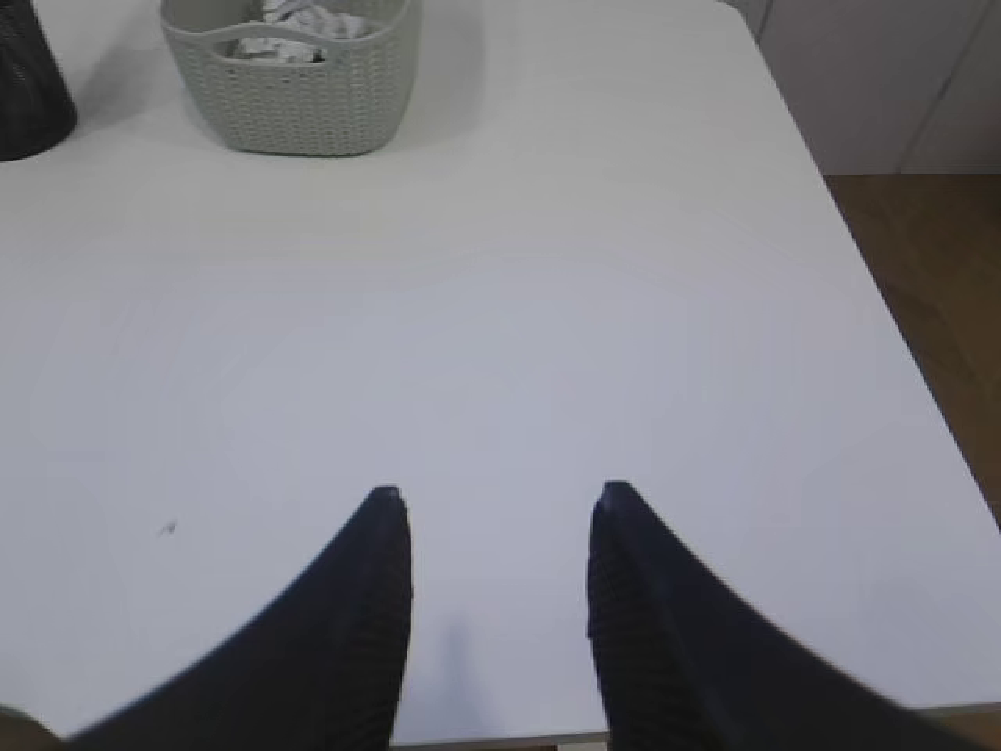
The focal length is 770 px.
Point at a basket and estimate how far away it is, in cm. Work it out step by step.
Pixel: (338, 105)
Edges: (183, 78), (413, 78)
Apparent span = 413 − 183 = 230 px
Physical span ≈ 14.6 cm
Depth = focal length × physical span / apparent span = 770 × 14.6 / 230 = 48.9 cm
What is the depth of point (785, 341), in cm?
43.9
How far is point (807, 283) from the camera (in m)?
0.47
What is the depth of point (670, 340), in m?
0.44
